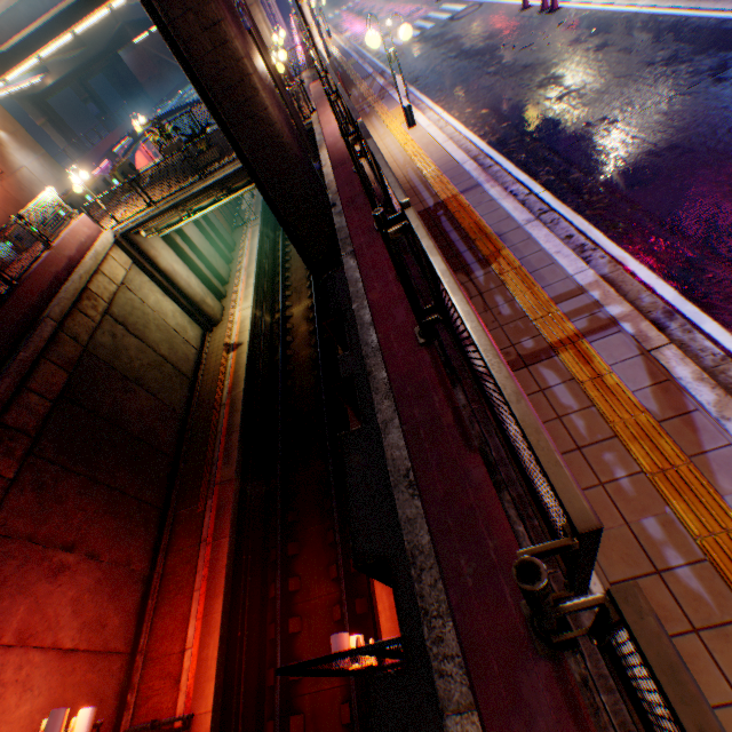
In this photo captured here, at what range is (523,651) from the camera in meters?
1.87

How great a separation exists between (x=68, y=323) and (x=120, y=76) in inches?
3157

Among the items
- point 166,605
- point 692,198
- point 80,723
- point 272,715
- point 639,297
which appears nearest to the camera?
point 639,297

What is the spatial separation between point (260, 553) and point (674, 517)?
39.2 feet

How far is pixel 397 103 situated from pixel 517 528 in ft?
41.5

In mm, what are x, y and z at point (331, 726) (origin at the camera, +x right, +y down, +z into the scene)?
(-818, 8465, 8586)

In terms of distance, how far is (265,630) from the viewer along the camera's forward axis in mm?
10648

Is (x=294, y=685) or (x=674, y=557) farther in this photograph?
(x=294, y=685)

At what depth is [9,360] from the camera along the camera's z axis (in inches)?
398

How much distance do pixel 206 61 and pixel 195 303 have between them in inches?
444

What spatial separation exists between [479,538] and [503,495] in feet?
3.73

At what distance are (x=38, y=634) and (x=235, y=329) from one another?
1318 cm

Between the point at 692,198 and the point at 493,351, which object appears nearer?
the point at 493,351

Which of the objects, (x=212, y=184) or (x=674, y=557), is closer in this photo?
(x=674, y=557)

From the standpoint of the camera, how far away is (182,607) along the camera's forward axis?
34.7ft

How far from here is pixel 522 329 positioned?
4.34 metres

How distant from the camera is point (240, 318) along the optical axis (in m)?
19.3

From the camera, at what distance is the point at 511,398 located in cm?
136

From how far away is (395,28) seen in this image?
2038cm

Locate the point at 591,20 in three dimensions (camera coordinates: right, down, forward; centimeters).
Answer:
(611, -936, 991)

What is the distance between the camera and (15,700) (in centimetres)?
760

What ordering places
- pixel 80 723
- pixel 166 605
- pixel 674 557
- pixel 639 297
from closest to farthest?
pixel 674 557
pixel 639 297
pixel 80 723
pixel 166 605

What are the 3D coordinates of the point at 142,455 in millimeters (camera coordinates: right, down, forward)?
(-7799, 3132, 12766)
